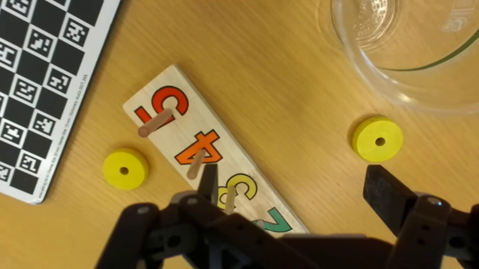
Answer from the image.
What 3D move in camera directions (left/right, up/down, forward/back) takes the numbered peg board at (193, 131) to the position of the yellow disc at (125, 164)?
left by 5.9 centimeters; down by 2.8 centimeters; forward by 1.4 centimeters
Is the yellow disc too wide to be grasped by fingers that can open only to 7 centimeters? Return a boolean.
false
